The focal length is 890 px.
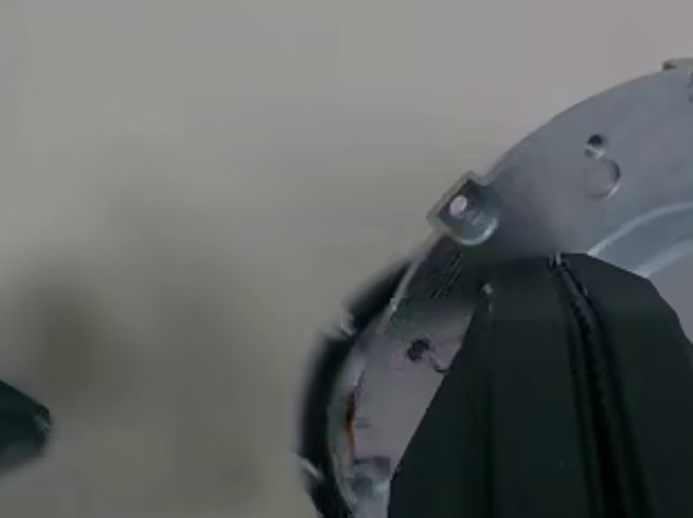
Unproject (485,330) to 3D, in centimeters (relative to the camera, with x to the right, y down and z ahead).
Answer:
(1.2, 0.6, 7.6)

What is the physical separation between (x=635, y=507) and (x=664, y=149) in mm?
53

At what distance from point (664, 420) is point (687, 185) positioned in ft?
0.152

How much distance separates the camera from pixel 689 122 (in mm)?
100

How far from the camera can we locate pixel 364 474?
0.107m

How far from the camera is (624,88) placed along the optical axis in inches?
3.87

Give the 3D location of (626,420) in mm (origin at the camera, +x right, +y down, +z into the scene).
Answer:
(21, 12, 64)

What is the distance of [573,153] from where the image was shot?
9.9 cm

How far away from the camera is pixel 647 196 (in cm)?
10.1

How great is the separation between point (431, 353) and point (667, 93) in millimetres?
41

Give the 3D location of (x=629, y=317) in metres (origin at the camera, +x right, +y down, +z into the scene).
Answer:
(0.024, 0.005, 0.074)

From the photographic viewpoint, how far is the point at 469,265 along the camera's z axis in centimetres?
9.9

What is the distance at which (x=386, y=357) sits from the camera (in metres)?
0.102

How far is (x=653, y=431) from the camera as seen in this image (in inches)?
2.48

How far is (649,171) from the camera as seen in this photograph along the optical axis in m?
0.101
